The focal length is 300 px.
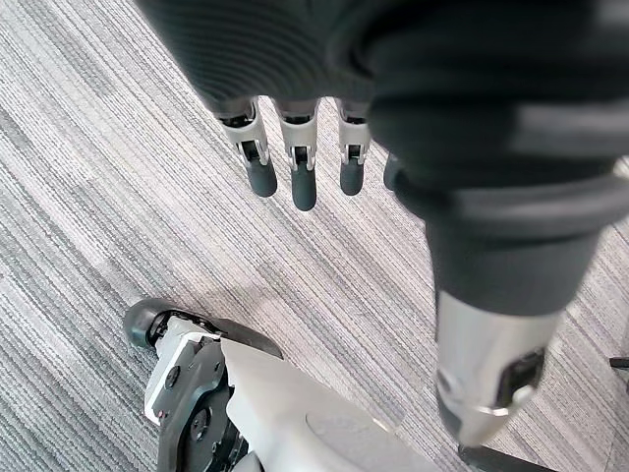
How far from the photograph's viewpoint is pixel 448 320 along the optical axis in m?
0.062

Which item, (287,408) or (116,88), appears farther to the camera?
(116,88)

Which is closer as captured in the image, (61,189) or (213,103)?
(213,103)

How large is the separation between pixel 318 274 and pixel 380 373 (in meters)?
0.190

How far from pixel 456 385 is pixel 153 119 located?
1.843ft

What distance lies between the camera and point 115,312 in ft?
1.403

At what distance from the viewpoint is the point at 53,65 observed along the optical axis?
0.448m

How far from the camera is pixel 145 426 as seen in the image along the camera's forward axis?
41.6 centimetres

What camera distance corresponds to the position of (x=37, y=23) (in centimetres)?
44.9

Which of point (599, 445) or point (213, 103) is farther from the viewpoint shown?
point (599, 445)

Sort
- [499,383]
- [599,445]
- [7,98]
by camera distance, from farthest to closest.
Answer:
[599,445] > [7,98] > [499,383]

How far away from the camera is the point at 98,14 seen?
479 millimetres

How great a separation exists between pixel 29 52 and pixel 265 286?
1.653 ft

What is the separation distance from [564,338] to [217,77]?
0.768 metres

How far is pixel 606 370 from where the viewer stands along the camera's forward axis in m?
0.619

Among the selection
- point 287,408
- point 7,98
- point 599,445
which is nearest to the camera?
point 287,408

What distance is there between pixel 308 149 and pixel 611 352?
846 mm

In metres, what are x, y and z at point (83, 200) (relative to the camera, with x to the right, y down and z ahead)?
(-0.354, -0.066, 0.438)

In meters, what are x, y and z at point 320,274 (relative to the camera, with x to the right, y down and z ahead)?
(-0.004, 0.050, 0.497)

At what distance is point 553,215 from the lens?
4.5cm

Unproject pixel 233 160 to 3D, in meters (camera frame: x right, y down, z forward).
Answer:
(-0.152, -0.142, 0.503)

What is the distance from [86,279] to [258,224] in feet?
0.836

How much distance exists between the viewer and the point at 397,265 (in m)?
0.538
